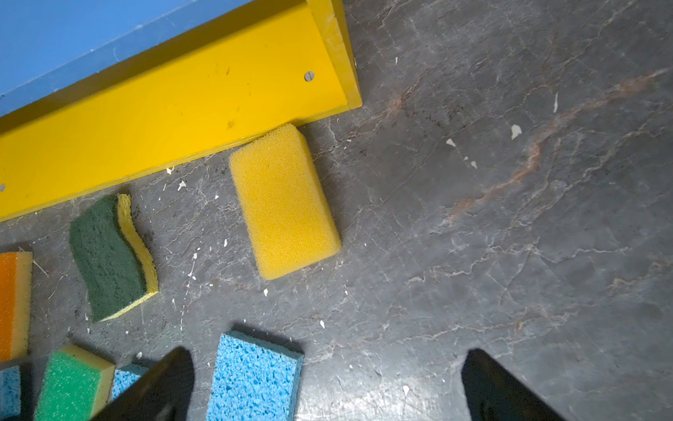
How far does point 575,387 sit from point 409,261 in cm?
13.3

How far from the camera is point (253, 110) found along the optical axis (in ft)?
0.87

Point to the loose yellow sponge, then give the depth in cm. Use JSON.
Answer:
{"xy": [285, 202], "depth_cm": 23.4}

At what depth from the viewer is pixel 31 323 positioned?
330 millimetres

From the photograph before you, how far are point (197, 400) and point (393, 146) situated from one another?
285 millimetres

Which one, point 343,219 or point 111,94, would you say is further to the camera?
point 111,94

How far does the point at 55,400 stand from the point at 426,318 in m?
0.38

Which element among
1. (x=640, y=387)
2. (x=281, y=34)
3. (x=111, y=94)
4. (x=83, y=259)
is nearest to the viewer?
(x=640, y=387)

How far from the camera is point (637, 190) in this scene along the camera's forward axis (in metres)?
0.20

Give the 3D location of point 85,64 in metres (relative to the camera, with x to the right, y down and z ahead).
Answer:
(-0.136, -0.074, 0.146)

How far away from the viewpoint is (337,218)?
9.78 inches

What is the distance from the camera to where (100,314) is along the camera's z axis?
0.910 ft

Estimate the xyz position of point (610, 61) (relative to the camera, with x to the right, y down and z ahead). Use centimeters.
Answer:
(20.4, -10.3, 20.6)

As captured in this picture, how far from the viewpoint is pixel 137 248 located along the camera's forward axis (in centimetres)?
28.4

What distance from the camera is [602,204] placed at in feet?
0.66

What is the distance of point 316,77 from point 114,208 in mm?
244

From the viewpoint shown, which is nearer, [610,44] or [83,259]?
[610,44]

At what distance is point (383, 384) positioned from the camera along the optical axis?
0.23 metres
